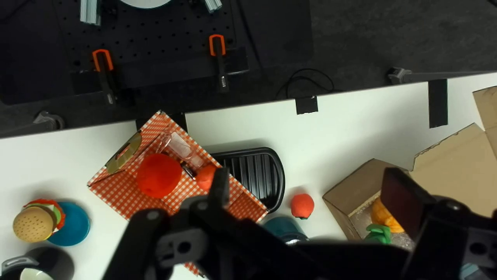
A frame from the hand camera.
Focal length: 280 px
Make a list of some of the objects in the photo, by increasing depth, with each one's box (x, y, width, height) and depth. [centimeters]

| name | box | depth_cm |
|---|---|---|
| red ball | [136, 154, 46, 44] | 50.0 |
| red checkered box | [88, 111, 179, 111] | 52.2 |
| orange black clamp | [92, 49, 26, 56] | 52.2 |
| toy hamburger | [13, 199, 52, 44] | 54.1 |
| orange black clamp | [209, 34, 20, 59] | 54.6 |
| cardboard box | [323, 88, 174, 152] | 55.5 |
| black pot | [0, 247, 74, 33] | 59.1 |
| blue plate | [48, 202, 42, 44] | 61.3 |
| red ball | [290, 194, 25, 25] | 62.8 |

